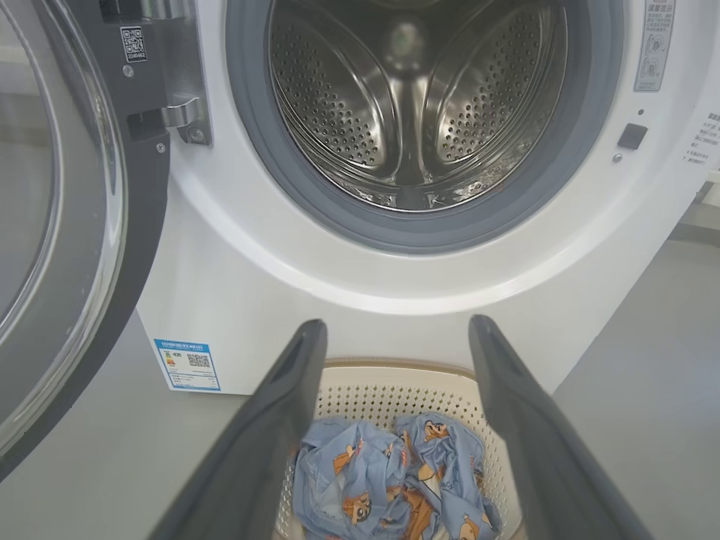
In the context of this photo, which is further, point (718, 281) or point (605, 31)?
point (718, 281)

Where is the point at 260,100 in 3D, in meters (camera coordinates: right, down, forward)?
(-0.083, -0.142, 0.322)

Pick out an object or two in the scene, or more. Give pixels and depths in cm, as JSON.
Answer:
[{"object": "clothes", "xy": [393, 480], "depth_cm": 42.1}]

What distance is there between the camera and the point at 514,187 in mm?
382

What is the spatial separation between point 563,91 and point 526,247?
0.546 ft

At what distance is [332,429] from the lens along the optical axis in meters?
0.455

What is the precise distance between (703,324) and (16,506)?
133.9 cm

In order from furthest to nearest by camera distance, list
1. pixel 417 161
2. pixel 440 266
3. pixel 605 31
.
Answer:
pixel 417 161 > pixel 440 266 > pixel 605 31

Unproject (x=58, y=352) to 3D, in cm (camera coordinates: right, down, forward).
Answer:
(-20.8, 5.7, 28.0)

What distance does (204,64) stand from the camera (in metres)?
0.300

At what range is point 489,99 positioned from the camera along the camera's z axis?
1.869 feet

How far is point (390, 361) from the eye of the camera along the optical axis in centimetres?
50.4

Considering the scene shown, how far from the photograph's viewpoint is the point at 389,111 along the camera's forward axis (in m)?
0.616

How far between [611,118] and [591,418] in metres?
0.526

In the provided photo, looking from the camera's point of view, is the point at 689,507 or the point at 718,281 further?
the point at 718,281

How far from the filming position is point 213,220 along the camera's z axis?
0.385 m

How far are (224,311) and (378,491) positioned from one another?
0.267 m

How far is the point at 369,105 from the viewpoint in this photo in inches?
23.68
